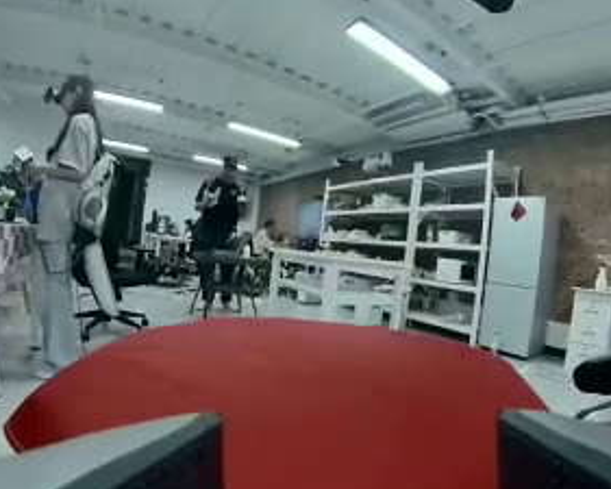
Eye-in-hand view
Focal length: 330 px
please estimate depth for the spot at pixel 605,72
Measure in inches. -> 93 inches
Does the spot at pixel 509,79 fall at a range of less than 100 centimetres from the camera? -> no
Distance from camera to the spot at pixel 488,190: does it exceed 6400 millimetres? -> no
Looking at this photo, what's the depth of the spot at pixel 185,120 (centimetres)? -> 560 centimetres
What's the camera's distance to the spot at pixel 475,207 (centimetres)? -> 326 centimetres
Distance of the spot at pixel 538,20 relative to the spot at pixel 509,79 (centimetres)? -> 100 centimetres
